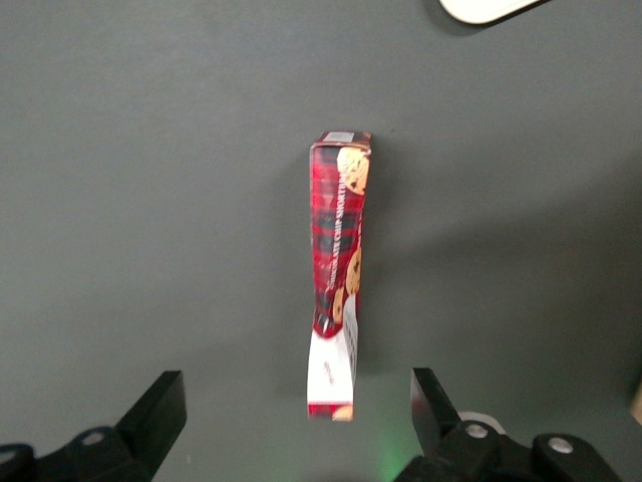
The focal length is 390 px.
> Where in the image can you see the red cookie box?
(338, 276)
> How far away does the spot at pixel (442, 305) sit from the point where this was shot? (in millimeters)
386
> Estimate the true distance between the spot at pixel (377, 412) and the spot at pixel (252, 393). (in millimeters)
142
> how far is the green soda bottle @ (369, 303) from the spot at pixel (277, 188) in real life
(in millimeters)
no green soda bottle visible
